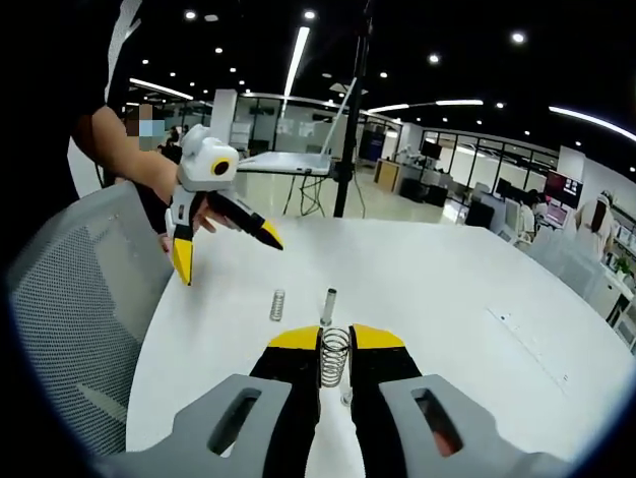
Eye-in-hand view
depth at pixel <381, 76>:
3.62 metres
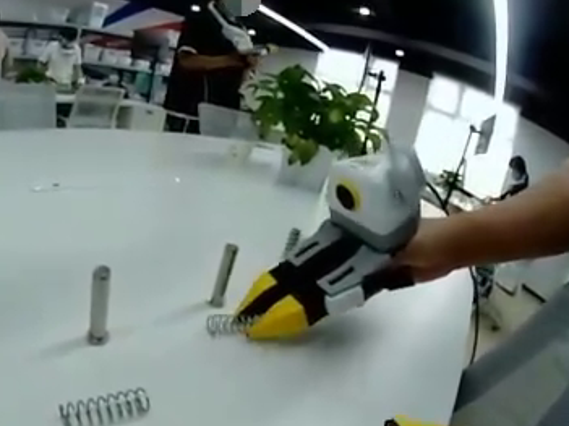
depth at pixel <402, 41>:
4.47 metres
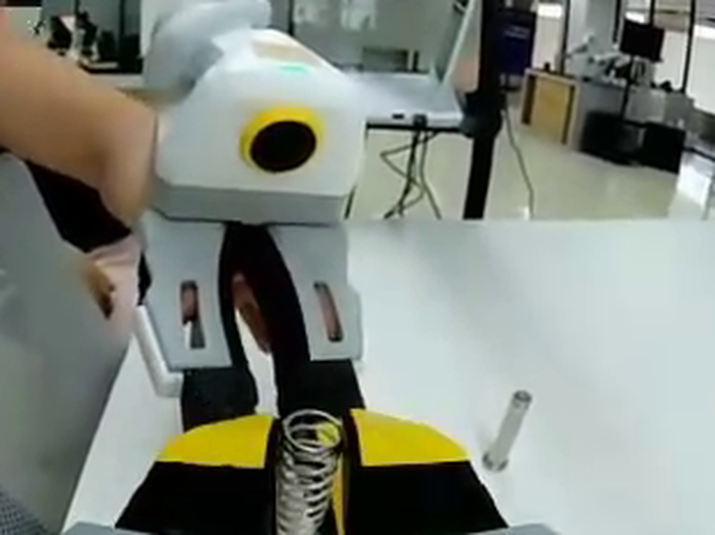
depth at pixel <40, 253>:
0.27 metres
